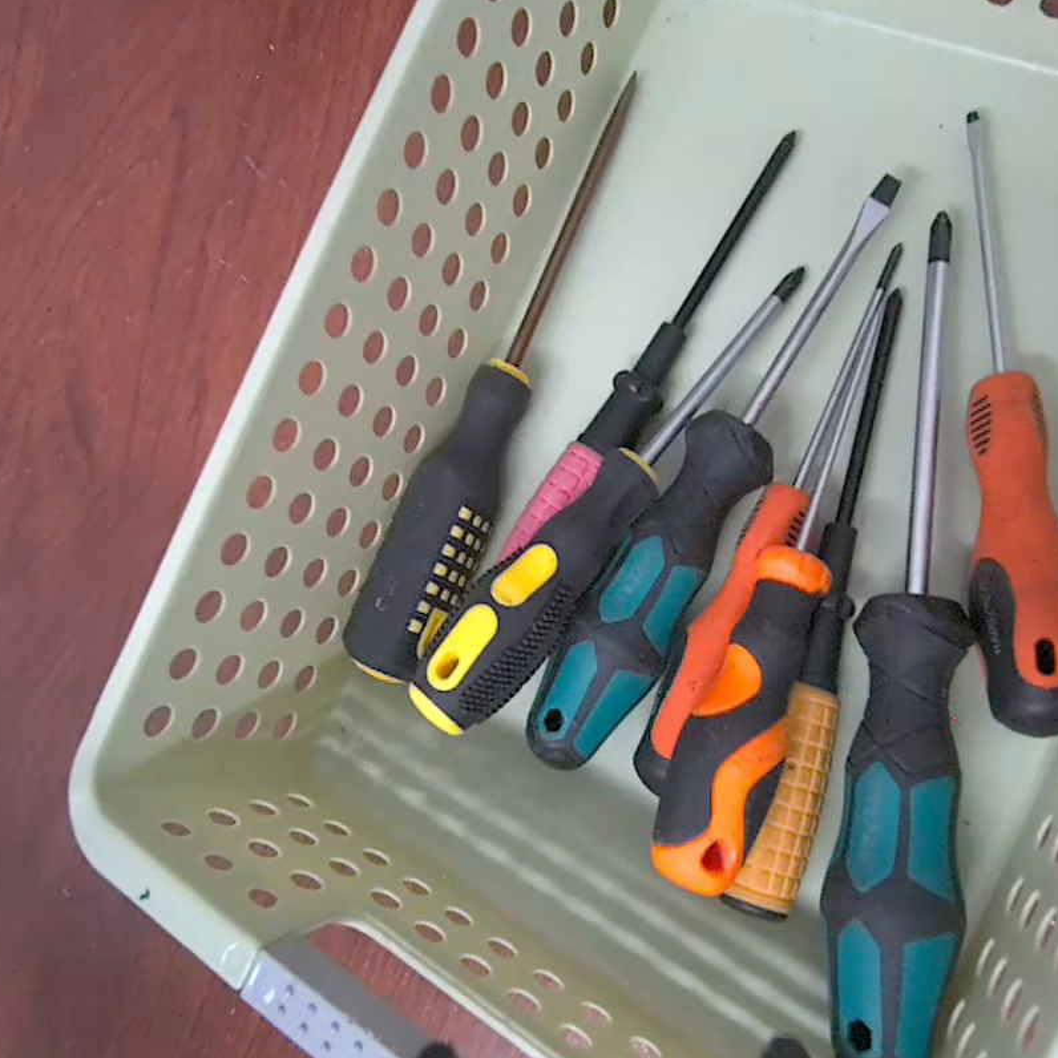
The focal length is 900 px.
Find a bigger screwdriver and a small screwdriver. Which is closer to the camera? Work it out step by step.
Bigger screwdriver: pixel (629, 406), depth ~ 25.8 cm
Small screwdriver: pixel (1028, 588), depth ~ 21.3 cm
Depths: 21.3 < 25.8
Answer: small screwdriver
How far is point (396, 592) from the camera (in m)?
0.254
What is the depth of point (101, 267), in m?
0.345
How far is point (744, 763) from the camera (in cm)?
20.6
